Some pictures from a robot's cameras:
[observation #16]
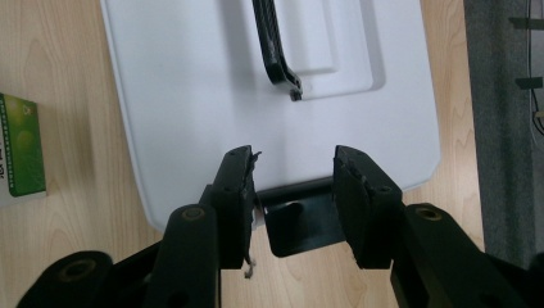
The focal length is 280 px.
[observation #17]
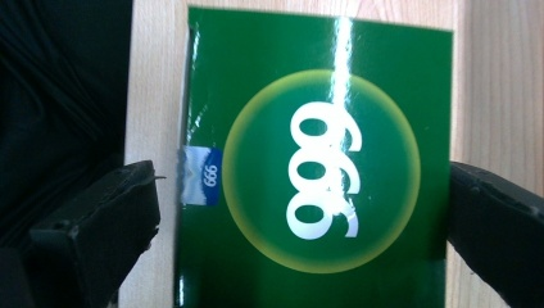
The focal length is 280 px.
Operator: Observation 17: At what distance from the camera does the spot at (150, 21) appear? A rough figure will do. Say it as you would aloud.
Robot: Fourteen centimetres.
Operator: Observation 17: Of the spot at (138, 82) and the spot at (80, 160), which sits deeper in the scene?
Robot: The spot at (80, 160).
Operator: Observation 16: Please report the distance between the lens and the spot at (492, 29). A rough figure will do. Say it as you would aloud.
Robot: One hundred twelve centimetres.
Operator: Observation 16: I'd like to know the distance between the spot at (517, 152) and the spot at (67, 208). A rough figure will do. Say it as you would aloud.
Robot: One hundred fifty-one centimetres.
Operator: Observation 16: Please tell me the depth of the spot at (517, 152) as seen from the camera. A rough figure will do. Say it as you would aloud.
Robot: One hundred fifteen centimetres.
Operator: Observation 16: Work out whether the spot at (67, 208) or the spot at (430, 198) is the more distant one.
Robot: The spot at (430, 198).
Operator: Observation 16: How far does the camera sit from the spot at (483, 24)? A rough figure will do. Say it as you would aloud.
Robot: One hundred eleven centimetres.
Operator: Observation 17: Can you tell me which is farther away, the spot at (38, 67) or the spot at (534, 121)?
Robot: The spot at (38, 67).
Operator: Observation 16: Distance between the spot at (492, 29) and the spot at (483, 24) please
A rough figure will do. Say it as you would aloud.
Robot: Four centimetres.
